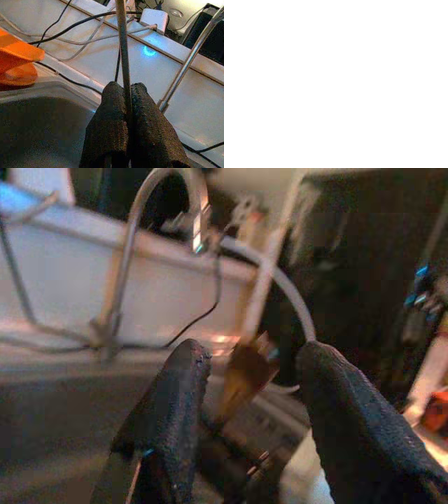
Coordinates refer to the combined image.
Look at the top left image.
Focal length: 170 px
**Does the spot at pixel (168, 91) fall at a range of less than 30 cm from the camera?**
No.

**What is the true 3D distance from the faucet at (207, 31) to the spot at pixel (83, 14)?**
32.2 cm.

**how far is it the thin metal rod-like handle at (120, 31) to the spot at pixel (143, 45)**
41.9 cm.

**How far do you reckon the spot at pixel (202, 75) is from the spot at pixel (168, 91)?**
11.0 cm.

